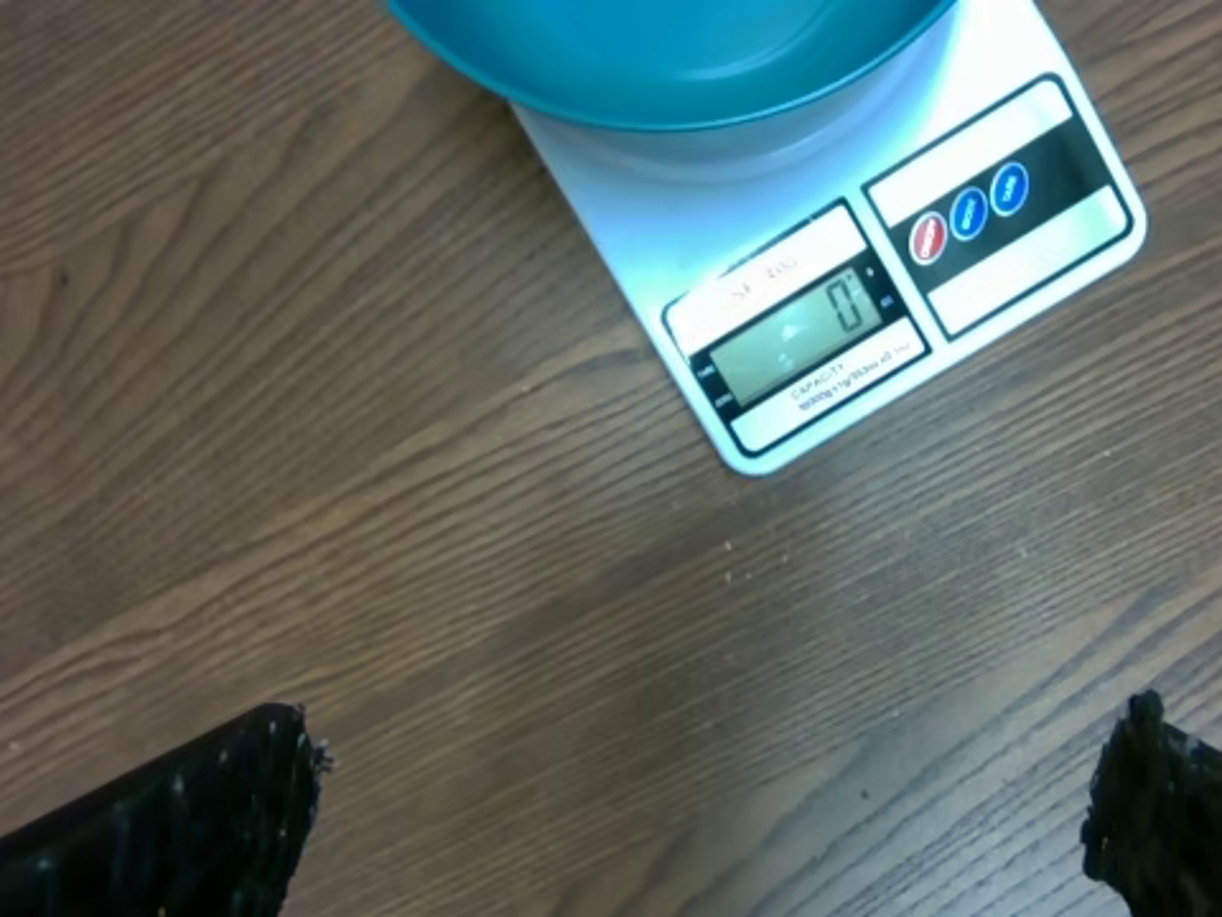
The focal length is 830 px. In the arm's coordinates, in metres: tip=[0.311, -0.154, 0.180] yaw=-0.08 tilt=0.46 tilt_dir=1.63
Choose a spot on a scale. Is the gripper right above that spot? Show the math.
Scale: at (843, 238)
Spot straight below the gripper: (751, 559)
Error right in the image: about 0.028 m
Error up in the image: about 0.102 m
Image right, in the arm's axes = (cos(yaw), sin(yaw)) = (cos(-0.08), sin(-0.08)) = (0.997, -0.080)
Image up, in the arm's axes = (-sin(yaw), cos(yaw)) = (0.080, 0.997)
Move = error right * image right + error up * image up = 0.028 * (0.997, -0.080) + 0.102 * (0.080, 0.997) = (0.036, 0.099) m
Target = tip + move = (0.311, -0.154) + (0.036, 0.099) = (0.347, -0.055) m
Length of the move = sqrt(0.036^2 + 0.099^2) = 0.105 m
Lined up (within 0.02 m)? 0.105 >= 0.02, so no
